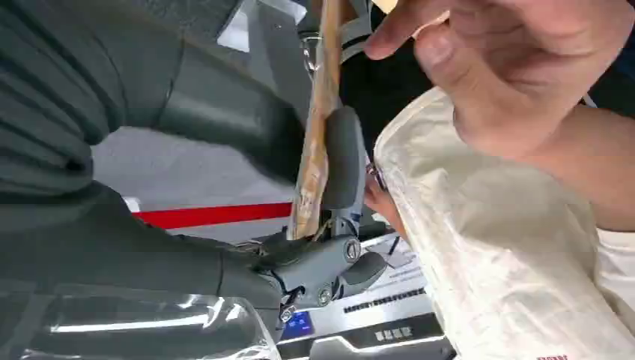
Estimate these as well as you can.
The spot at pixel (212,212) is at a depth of 913 millimetres.
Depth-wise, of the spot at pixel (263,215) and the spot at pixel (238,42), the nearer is the spot at pixel (263,215).
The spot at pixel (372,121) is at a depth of 702 millimetres.
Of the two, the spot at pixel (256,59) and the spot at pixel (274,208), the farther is the spot at pixel (256,59).
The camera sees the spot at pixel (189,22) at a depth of 1320 millimetres.
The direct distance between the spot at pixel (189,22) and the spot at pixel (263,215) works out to 892 millimetres.
